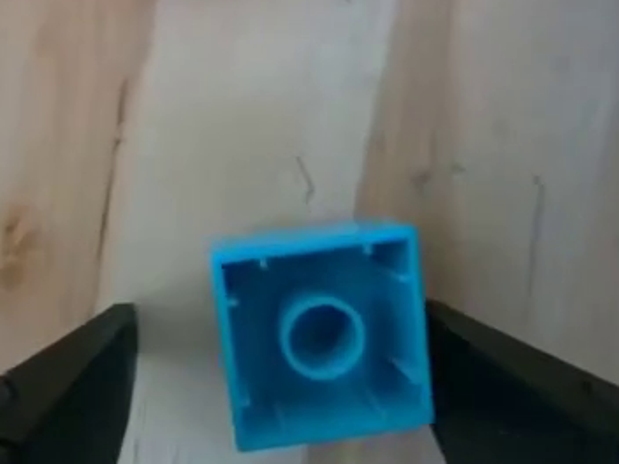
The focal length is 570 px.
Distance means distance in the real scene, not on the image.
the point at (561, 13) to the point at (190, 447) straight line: 110 mm
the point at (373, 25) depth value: 107 mm
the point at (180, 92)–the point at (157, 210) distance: 22 mm
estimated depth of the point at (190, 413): 110 mm
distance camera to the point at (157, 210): 104 mm
